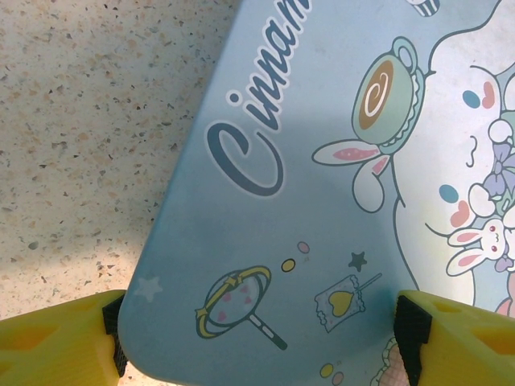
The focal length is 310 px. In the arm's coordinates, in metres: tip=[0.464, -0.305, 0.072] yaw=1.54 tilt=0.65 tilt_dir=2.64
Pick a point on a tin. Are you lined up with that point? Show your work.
Tin: at (265, 241)
Spot straight below the gripper: (261, 307)
Offset right in the image ≈ -0.004 m
Offset up in the image ≈ 0.020 m
Image right, in the arm's axes = (cos(yaw), sin(yaw)) = (cos(1.54), sin(1.54)) = (0.031, 1.000)
Image up, in the arm's axes = (-sin(yaw), cos(yaw)) = (-1.000, 0.031)
Move = offset right * image right + offset up * image up = -0.004 * (0.031, 1.000) + 0.020 * (-1.000, 0.031) = (-0.020, -0.003) m
Goal = tip + move = (0.464, -0.305) + (-0.020, -0.003) = (0.444, -0.308) m
Distance to move = sqrt((-0.020)^2 + (-0.003)^2) = 0.02022 m
Lined up (within 0.02 m)? 0.02022 >= 0.02, so no
